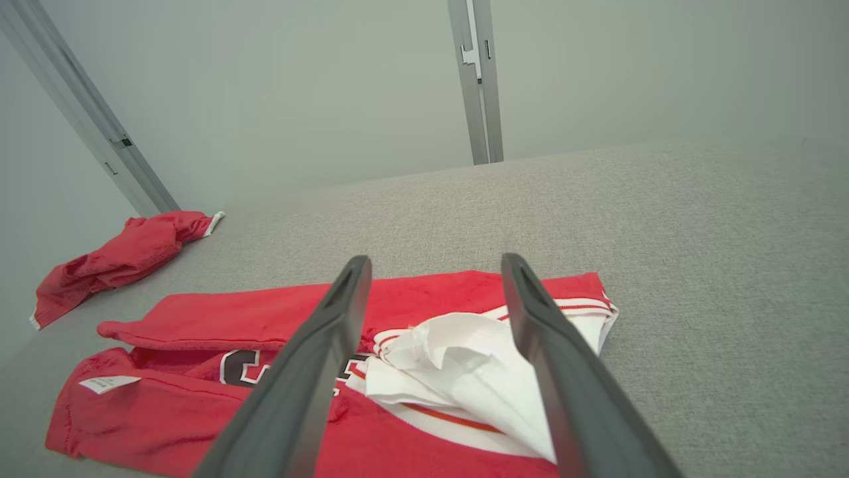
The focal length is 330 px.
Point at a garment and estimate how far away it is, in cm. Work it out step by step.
Pixel: (142, 247)
Endpoints: (109, 240), (135, 280)
Size in pixels = sqrt((135 - 109)^2 + (280 - 240)^2) = 48 px
True size ≈ 6.1 cm
Distance from the camera = focal length * true size / size in pixels = 330 * 6.1 / 48 = 41.9 cm
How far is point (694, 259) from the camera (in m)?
0.26
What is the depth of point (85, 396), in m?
0.26
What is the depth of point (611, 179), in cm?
37.9
